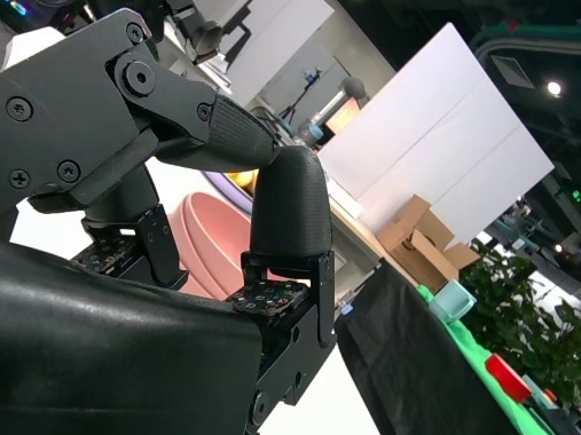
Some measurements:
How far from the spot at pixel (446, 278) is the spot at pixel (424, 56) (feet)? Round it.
3
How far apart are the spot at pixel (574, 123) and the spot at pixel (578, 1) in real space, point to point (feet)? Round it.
4
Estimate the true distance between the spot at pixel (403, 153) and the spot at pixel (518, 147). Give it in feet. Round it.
2
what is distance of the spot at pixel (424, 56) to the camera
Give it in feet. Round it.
7
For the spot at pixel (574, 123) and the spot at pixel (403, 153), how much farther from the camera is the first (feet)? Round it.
6
